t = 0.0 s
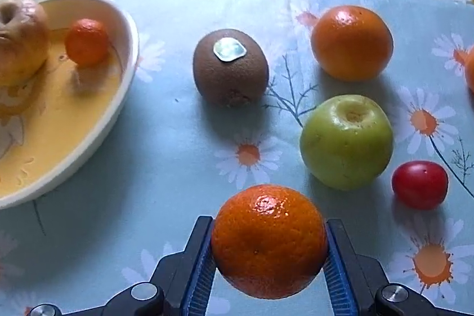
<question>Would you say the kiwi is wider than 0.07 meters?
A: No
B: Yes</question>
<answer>A</answer>
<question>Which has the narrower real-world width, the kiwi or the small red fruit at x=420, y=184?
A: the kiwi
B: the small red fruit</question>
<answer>B</answer>
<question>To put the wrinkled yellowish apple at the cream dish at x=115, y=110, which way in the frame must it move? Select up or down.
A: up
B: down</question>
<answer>B</answer>
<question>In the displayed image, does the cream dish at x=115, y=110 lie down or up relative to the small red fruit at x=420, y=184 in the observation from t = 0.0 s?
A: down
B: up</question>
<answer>B</answer>
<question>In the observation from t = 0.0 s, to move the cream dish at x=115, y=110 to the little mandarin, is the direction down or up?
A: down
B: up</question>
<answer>B</answer>
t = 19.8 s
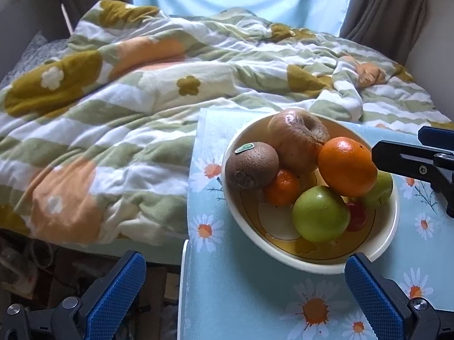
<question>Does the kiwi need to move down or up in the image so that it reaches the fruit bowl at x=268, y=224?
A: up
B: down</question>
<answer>B</answer>
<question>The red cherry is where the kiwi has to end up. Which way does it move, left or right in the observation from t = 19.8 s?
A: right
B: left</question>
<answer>A</answer>
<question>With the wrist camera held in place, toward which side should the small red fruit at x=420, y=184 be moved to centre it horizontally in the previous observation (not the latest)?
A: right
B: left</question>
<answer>B</answer>
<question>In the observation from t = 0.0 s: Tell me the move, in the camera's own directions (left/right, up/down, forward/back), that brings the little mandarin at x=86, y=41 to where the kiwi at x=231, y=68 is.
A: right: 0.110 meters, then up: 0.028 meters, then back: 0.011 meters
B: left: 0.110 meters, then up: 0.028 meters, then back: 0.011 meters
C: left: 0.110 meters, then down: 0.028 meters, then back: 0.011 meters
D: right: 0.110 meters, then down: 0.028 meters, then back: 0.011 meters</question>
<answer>D</answer>
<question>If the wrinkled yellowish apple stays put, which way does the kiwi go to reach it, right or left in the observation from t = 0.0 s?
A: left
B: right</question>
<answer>A</answer>
